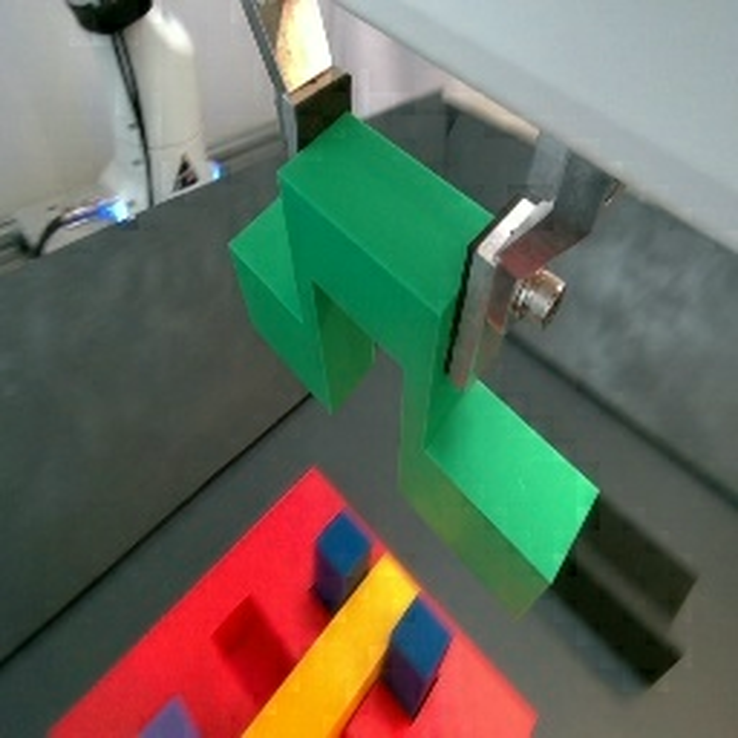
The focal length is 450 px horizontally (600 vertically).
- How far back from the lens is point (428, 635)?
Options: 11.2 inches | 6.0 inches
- 11.2 inches
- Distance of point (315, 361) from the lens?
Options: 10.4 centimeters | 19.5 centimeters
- 19.5 centimeters
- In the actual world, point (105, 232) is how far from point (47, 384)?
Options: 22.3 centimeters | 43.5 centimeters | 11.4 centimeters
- 11.4 centimeters
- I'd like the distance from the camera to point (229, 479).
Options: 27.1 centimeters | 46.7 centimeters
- 46.7 centimeters
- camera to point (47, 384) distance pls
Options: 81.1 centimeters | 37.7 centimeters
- 37.7 centimeters
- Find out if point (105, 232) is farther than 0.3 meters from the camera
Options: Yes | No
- Yes
